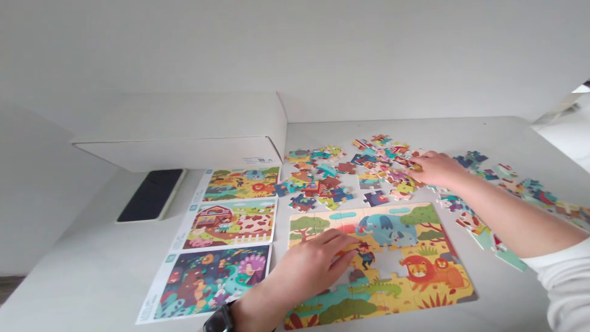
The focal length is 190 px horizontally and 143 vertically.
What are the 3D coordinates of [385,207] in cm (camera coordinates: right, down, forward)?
(19.5, 12.2, 38.2)

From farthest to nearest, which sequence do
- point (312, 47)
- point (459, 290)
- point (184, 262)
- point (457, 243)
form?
1. point (312, 47)
2. point (184, 262)
3. point (457, 243)
4. point (459, 290)

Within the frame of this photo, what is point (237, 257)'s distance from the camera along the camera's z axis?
0.38m

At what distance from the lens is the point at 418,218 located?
34.7 cm

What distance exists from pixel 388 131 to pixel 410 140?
0.263 ft

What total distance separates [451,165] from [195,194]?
57.0 cm

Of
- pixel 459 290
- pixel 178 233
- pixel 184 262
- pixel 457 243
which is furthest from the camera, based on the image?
pixel 178 233

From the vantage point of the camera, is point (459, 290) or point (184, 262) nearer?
point (459, 290)

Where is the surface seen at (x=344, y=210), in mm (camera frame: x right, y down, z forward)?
(105, 128, 401)

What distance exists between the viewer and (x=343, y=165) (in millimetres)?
492

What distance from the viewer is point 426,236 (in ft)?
1.04

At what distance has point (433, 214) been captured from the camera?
13.59 inches

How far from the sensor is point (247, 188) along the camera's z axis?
1.639 feet

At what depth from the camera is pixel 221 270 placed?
0.37 meters

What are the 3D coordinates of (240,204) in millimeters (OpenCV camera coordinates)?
(-114, 114, 472)

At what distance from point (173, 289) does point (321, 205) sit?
0.979 feet

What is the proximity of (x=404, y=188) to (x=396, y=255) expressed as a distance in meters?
0.19

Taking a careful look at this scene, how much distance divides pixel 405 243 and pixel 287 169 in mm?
355

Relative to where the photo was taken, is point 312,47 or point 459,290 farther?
point 312,47

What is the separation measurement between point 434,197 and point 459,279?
0.21 meters

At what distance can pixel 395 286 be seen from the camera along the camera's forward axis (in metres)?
0.27

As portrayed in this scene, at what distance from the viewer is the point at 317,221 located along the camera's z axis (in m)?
0.40

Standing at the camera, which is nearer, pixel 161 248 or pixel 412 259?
pixel 412 259
